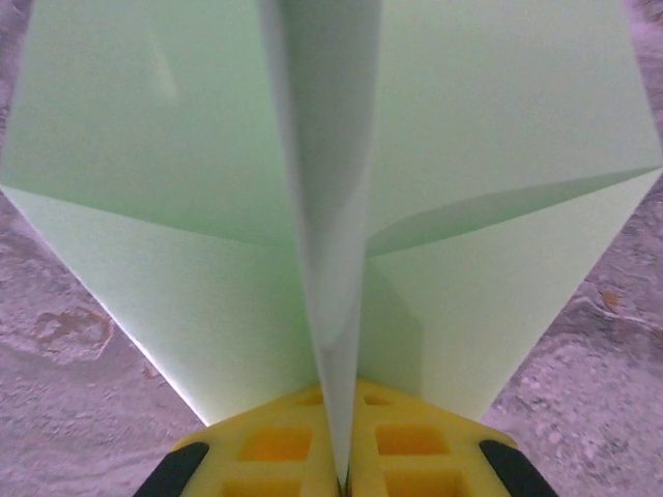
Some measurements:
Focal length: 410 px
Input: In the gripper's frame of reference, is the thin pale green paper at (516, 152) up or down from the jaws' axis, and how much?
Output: up by 5.0 cm
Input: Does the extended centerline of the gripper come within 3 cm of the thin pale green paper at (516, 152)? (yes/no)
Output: no
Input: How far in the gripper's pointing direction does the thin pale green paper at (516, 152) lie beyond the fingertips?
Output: approximately 3.4 cm
